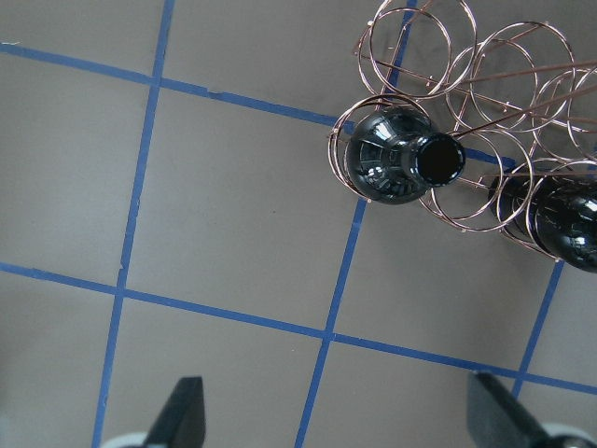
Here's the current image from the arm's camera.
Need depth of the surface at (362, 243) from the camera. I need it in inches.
I'd estimate 19.1 inches.
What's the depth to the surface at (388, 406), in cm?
51.9 centimetres from the camera.
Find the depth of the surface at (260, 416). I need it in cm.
52.1 centimetres, roughly.
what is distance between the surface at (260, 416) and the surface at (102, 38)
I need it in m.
I'd say 0.460 metres.
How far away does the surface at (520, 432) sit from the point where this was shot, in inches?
About 4.3 inches from the camera.
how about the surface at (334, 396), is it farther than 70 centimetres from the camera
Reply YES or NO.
NO
